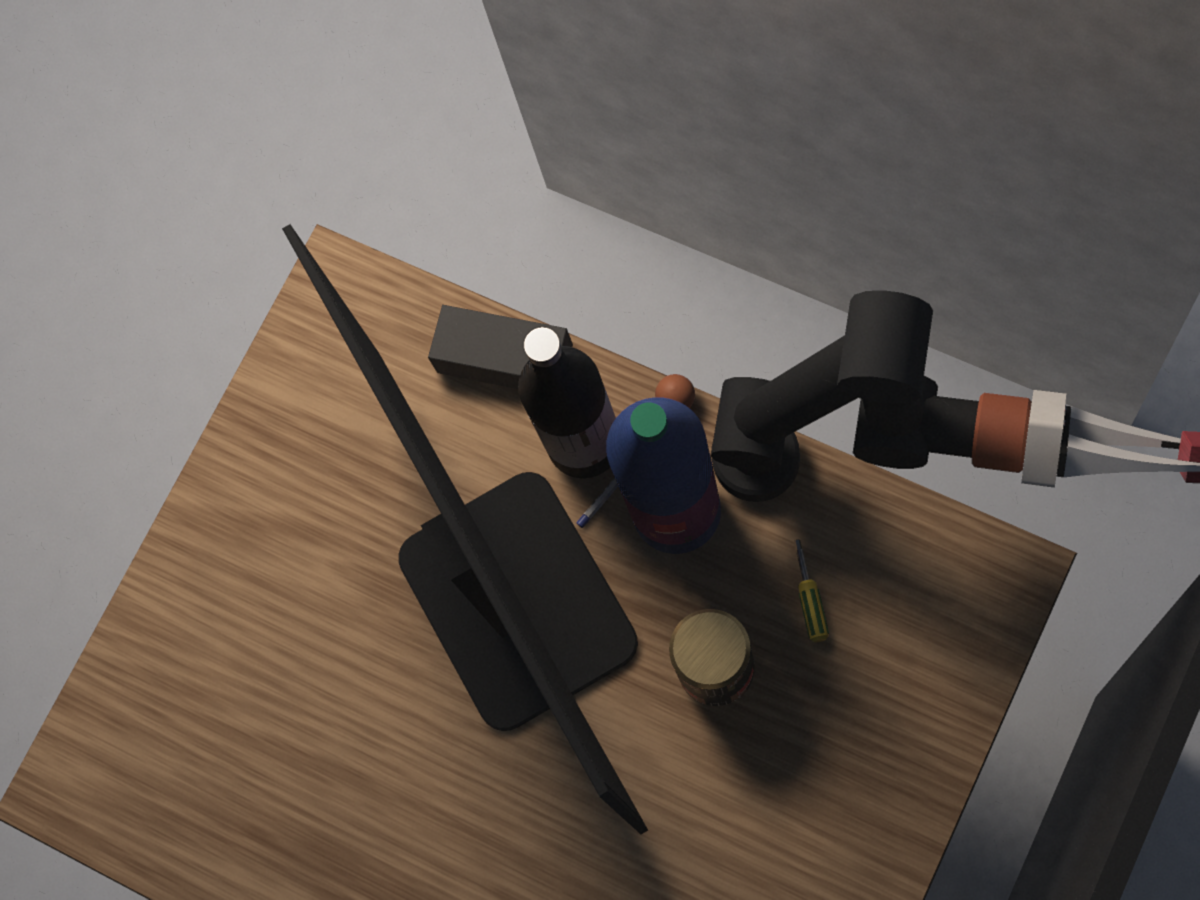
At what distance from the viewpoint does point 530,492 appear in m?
1.94

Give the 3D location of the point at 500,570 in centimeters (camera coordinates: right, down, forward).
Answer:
(-9.1, 11.1, 179.8)

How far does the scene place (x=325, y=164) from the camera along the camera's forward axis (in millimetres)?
2820

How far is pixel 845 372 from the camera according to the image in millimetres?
1518

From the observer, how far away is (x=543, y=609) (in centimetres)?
190.5

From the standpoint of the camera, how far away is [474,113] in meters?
2.82

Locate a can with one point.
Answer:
[712,657]

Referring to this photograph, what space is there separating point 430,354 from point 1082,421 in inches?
25.24

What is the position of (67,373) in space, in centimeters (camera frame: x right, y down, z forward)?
(-75.5, -10.9, 277.6)

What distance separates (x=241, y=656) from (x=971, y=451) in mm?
747

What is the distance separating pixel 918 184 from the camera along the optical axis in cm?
216.5

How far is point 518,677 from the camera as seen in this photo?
6.200 feet

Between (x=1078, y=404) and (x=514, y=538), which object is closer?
(x=514, y=538)

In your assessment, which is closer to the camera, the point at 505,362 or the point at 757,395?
the point at 757,395

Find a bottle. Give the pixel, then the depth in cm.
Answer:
(566, 404), 174.9 cm

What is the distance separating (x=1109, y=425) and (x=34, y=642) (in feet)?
5.18

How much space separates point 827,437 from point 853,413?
4.8cm

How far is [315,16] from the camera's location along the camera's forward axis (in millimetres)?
2888

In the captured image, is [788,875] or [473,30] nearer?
[788,875]
